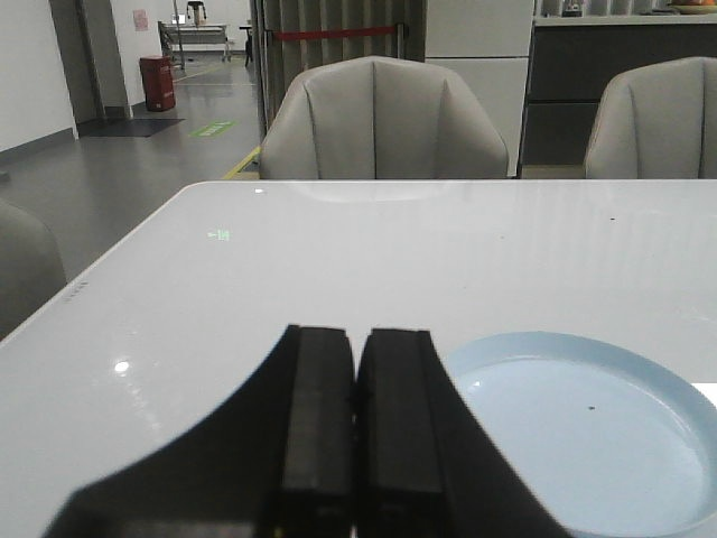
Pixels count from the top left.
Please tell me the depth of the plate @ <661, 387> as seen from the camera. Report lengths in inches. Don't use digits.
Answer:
sixteen inches
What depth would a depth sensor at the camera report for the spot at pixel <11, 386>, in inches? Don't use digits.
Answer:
seventeen inches
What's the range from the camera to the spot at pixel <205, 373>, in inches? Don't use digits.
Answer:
seventeen inches
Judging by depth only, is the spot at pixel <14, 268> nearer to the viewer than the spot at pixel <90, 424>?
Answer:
nope
